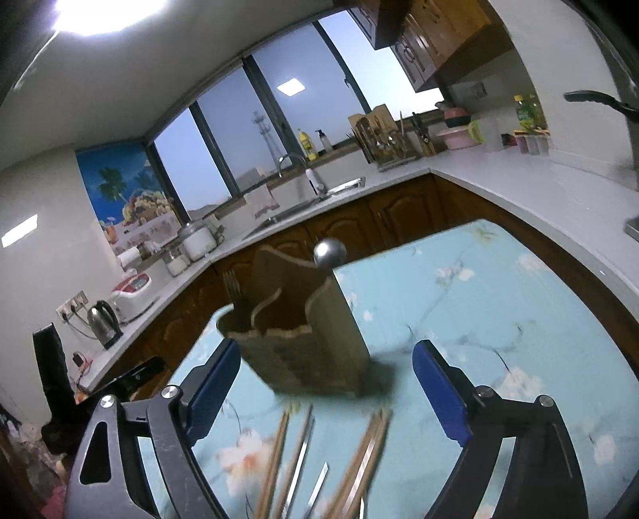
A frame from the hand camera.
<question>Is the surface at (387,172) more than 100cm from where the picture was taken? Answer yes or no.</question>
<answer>yes</answer>
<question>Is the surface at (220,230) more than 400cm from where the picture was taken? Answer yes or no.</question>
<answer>no</answer>
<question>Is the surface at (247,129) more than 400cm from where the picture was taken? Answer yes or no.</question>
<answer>no</answer>
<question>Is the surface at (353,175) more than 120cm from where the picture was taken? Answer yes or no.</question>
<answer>yes</answer>
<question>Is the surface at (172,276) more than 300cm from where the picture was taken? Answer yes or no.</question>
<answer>no</answer>
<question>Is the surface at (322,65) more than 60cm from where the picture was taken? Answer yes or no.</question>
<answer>yes</answer>
